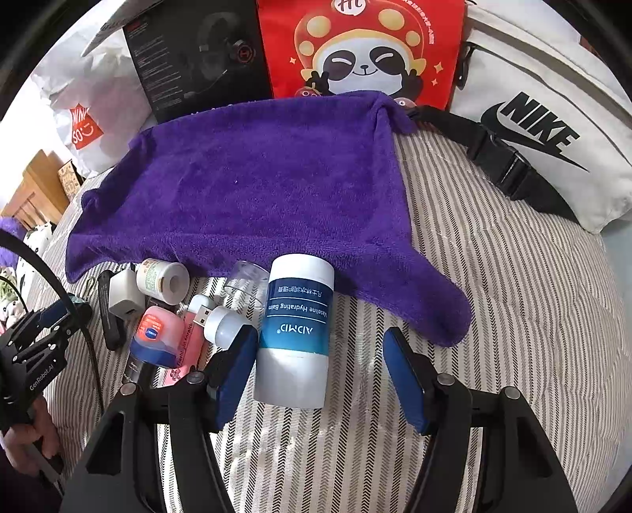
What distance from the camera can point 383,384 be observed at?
4.73 inches

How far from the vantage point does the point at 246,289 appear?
6.10 inches

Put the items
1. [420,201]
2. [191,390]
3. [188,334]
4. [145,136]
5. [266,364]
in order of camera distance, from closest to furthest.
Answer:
[191,390] < [266,364] < [188,334] < [420,201] < [145,136]

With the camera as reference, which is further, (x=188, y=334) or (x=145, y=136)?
(x=145, y=136)

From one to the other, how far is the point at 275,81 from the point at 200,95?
0.394 ft

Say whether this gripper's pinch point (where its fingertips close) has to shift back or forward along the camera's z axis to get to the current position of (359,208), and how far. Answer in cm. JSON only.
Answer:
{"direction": "forward", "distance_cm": 4.7}

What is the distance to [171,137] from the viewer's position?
255 mm

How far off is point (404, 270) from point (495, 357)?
0.293 feet

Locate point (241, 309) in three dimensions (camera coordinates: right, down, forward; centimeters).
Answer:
(-5.1, 2.6, 14.9)

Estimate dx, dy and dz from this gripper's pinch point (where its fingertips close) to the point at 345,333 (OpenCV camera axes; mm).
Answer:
(13, 1, 8)

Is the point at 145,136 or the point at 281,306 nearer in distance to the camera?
the point at 281,306

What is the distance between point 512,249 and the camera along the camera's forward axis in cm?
15.6

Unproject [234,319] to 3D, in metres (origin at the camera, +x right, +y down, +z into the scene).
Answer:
(-0.048, 0.029, 0.128)

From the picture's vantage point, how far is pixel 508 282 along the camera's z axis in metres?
0.14

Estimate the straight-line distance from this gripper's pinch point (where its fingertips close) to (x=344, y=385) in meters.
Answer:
0.03

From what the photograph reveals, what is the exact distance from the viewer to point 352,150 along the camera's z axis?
8.39 inches

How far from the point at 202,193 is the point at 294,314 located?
0.16 metres

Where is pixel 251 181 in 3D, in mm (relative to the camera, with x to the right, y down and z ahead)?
(-62, -77, 202)

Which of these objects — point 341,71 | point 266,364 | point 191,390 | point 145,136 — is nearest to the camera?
point 191,390

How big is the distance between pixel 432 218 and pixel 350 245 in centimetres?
9.6

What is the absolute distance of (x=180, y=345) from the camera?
0.401ft

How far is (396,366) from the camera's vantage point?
3.55 inches

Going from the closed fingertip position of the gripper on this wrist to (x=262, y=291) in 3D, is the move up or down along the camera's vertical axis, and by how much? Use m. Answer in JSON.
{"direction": "up", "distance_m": 0.022}

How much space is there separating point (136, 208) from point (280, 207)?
17.7 centimetres

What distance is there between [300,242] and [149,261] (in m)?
0.11

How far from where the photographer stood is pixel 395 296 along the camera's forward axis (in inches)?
5.06
